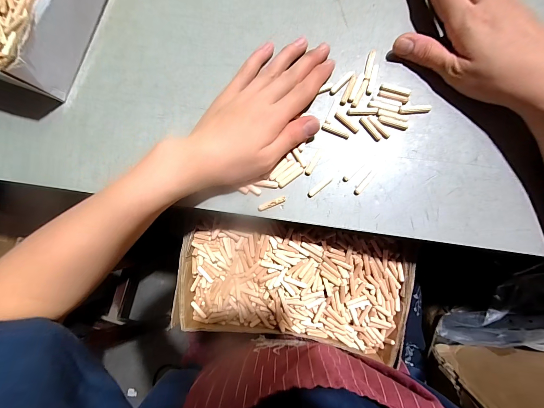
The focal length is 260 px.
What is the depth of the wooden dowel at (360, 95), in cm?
26.5
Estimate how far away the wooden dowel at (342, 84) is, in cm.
26.8
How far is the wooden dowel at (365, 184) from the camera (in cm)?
26.0
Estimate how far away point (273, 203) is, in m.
0.27
